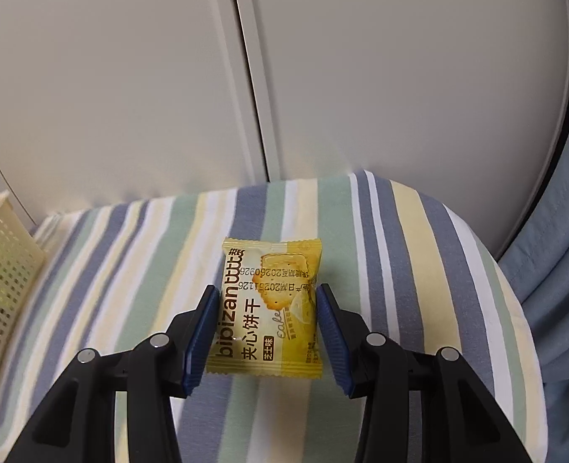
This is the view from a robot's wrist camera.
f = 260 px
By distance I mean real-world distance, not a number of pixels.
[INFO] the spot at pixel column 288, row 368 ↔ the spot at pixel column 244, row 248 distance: 2.7 inches
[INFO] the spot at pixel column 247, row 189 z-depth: 10.0 inches
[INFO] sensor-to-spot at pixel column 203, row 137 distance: 8.9 inches
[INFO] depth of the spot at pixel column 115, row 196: 10.7 inches
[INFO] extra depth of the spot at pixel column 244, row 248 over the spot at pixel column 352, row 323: 1.9 inches
